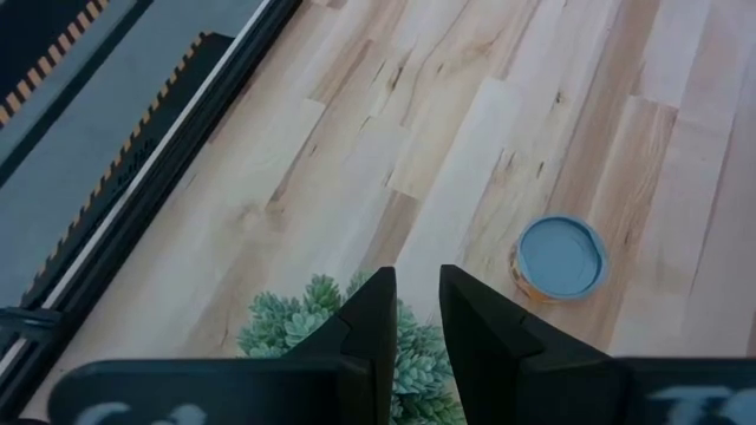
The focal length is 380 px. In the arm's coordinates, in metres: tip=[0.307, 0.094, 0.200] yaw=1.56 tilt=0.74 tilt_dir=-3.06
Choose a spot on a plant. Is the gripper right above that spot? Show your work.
Plant: at (287, 319)
Where the gripper would land: (416, 325)
Gap right in the image ≈ -0.069 m
Gap up in the image ≈ 0.002 m
Image right, in the arm's axes = (cos(yaw), sin(yaw)) = (cos(1.56), sin(1.56)) = (0.011, 1.000)
Image up, in the arm's axes = (-sin(yaw), cos(yaw)) = (-1.000, 0.011)
Move = gap right × image right + gap up × image up = -0.069 × (0.011, 1.000) + 0.002 × (-1.000, 0.011) = (-0.003, -0.069) m
Target = tip + move = (0.307, 0.094) + (-0.003, -0.069) = (0.304, 0.025) m
Distance to move = √((-0.003)² + (-0.069)²) = 0.069 m
Lined up (within 0.02 m)? 0.069 ≥ 0.02, so no
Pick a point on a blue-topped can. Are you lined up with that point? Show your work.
Blue-topped can: at (558, 255)
Where the gripper would land: (416, 325)
Gap right in the image ≈ 0.109 m
Gap up in the image ≈ 0.059 m
Image right, in the arm's axes = (cos(yaw), sin(yaw)) = (cos(1.56), sin(1.56)) = (0.011, 1.000)
Image up, in the arm's axes = (-sin(yaw), cos(yaw)) = (-1.000, 0.011)
Move = gap right × image right + gap up × image up = 0.109 × (0.011, 1.000) + 0.059 × (-1.000, 0.011) = (-0.058, 0.110) m
Target = tip + move = (0.307, 0.094) + (-0.058, 0.110) = (0.249, 0.204) m
Distance to move = √((-0.058)² + 0.110²) = 0.124 m
Lined up (within 0.02 m)? 0.124 ≥ 0.02, so no
